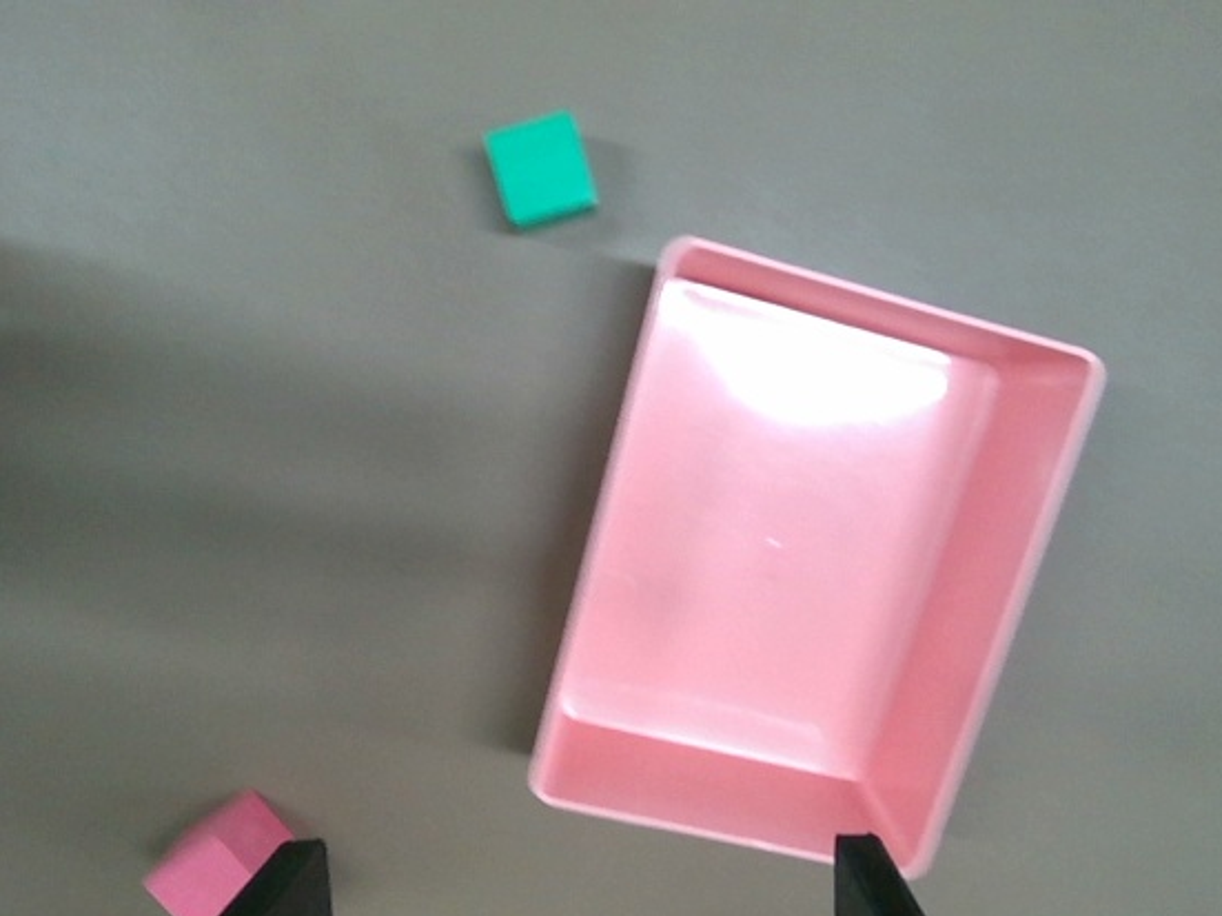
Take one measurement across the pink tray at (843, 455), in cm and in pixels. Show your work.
True size ≈ 25.9 cm
Edges: (598, 515), (1014, 622)
Apparent size = sqrt((1014 - 598)^2 + (622 - 515)^2) = 430 px
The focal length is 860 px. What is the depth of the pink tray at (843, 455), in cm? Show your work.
Distance from the camera = focal length * true size / apparent size = 860 * 25.9 / 430 = 51.8 cm
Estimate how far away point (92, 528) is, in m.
0.547
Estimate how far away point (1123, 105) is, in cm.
51.5
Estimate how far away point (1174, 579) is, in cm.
58.3
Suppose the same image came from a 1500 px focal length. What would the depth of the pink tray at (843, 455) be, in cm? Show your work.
Distance from the camera = focal length * true size / apparent size = 1500 * 25.9 / 430 = 90.3 cm
